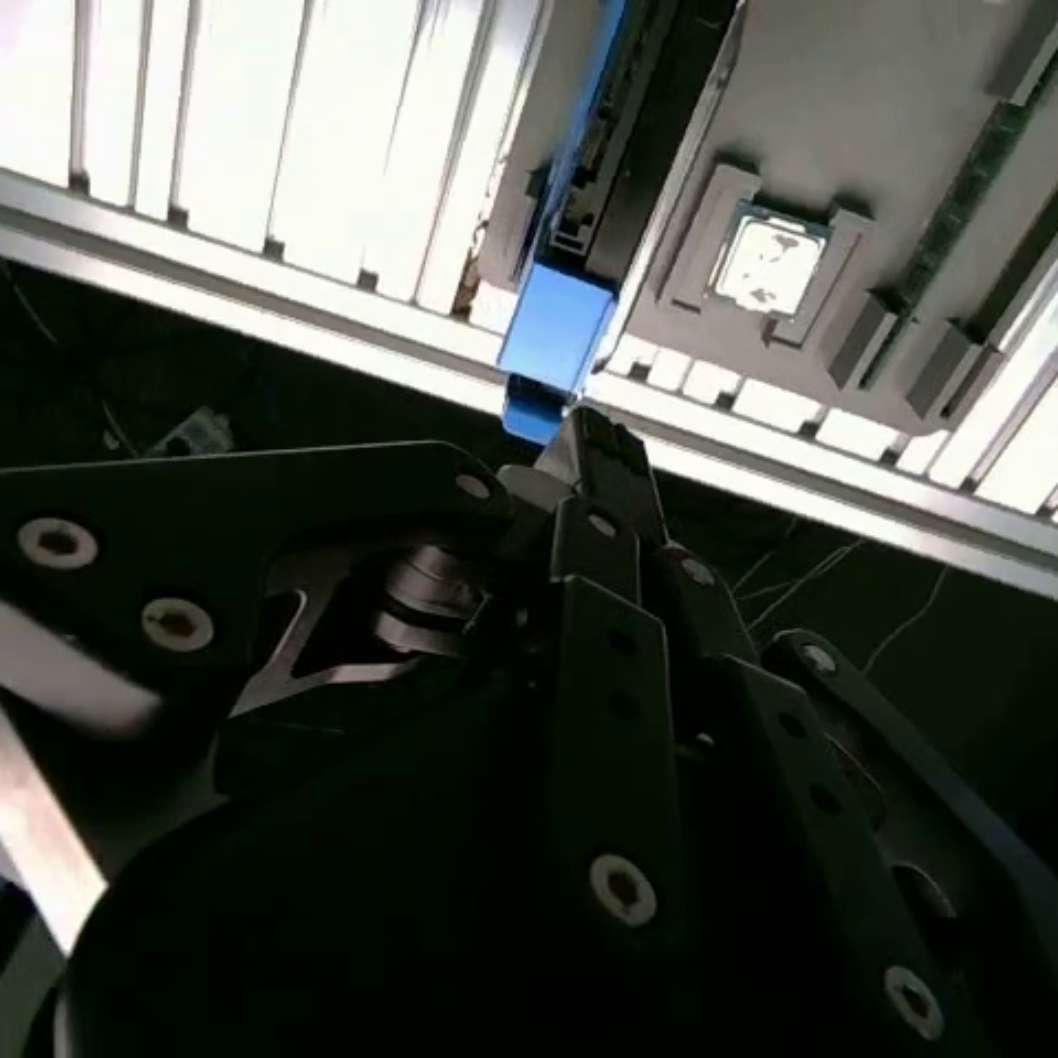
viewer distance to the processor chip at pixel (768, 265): 32.4 cm.
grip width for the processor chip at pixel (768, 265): 3.4 cm.
